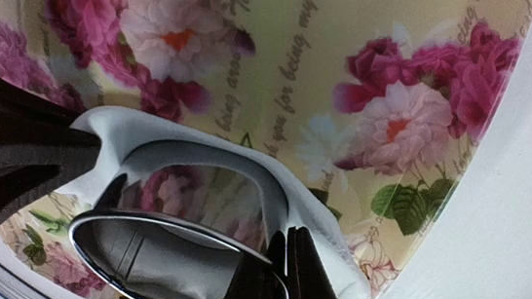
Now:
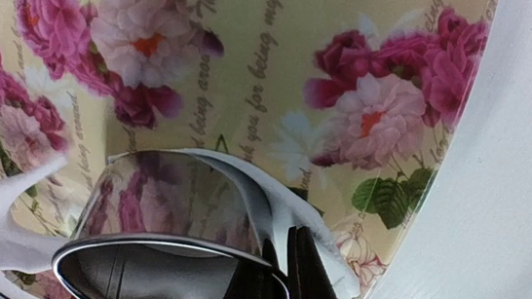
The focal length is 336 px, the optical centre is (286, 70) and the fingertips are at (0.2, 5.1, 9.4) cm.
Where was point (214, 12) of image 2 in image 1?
[248, 10]
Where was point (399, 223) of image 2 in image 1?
[416, 230]
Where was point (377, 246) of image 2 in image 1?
[392, 251]
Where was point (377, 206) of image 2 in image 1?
[395, 212]
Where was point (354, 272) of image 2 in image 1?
[365, 275]
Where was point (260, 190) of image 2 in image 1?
[280, 188]
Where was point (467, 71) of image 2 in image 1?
[496, 86]
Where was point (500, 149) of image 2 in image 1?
[519, 165]
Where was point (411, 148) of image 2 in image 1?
[434, 158]
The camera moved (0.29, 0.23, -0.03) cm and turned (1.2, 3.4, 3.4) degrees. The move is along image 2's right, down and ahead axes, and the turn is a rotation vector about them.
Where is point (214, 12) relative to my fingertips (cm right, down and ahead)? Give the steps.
Same point in image 1: (248, 10)
Lens distortion: small
With the camera's turn undone = (248, 10) rotated by (-1.2, -3.4, -3.4) degrees = (225, 20)
Shift in x = 225 - 214 = 11 px
Pixels from centre = 225 - 286 = -61 px
Depth = (focal length · move right - pixels from centre · move ahead) / shift = (336 · 0.29 - (-61) · (-0.03)) / 11 = (97.44 - 1.83) / 11 = 95.61 / 11 = 8.7 cm
Right of the camera = (x - centre x) · depth / focal length = (214 - 286) · 8.7 / 336 = -1.9 cm
Down from the camera = (y - centre y) · depth / focal length = (12 - 70) · 8.7 / 336 = -1.5 cm
Offset = (right, down, depth) - fingertips = (-1.9, -1.5, 8.7) - (0.2, 5.1, 9.4) = (-2.1, -6.6, -0.7) cm
Between the fingers? no
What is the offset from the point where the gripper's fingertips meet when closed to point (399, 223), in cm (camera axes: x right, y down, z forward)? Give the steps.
Same point in image 1: (416, 230)
Lens distortion: too large to triangulate
Depth by eye ≈ 9.6 cm
Right of the camera ≈ 3.6 cm
Down from the camera ≈ 4.9 cm
Offset = (right, down, depth) - fingertips = (3.6, 4.9, 9.6) - (0.2, 5.1, 9.4) = (3.4, -0.2, 0.2) cm
Between the fingers? maybe
